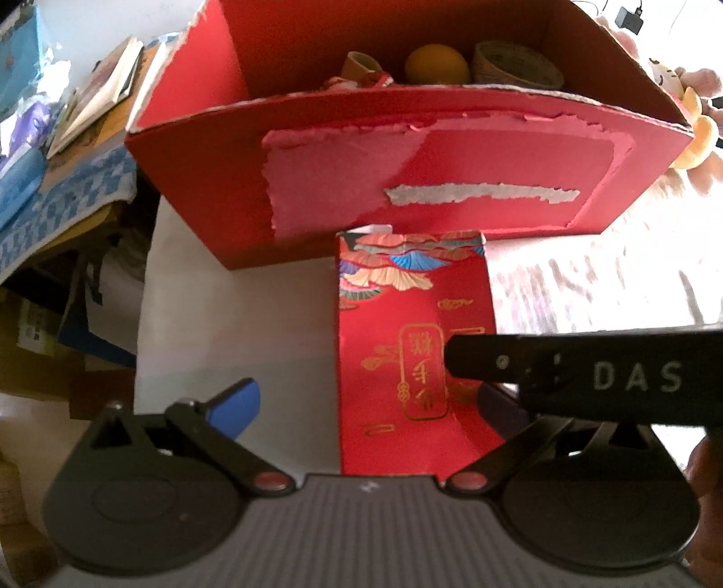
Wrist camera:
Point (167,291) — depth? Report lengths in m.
Approximately 0.212 m.
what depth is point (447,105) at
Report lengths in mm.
Roughly 107 mm.
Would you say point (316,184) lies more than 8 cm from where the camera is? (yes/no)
Yes
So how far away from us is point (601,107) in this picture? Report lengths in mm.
Roughly 103 mm from the viewpoint.
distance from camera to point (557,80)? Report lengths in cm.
That's 21.3 cm.
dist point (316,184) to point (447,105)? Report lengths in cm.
Roughly 6.7 cm in a straight line.
